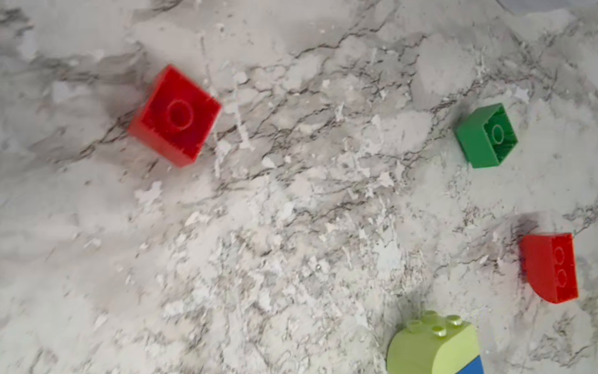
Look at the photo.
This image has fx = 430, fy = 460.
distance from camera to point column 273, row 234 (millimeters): 248
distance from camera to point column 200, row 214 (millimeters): 221
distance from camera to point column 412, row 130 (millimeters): 325
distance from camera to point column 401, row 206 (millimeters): 314
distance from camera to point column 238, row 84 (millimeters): 239
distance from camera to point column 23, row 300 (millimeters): 166
